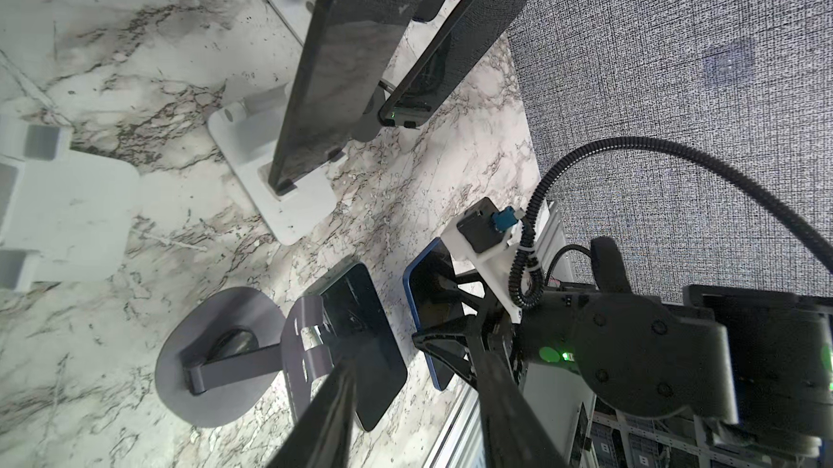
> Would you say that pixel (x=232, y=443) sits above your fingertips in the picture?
no
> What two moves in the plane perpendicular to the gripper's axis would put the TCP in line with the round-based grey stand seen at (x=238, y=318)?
5.1 inches left / 3.9 inches down
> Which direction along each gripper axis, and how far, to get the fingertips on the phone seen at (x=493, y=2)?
2.5 inches right / 3.9 inches up / 8.6 inches forward
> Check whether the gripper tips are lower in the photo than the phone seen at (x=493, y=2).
yes
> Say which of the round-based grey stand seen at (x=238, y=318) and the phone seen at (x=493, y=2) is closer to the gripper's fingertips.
round-based grey stand
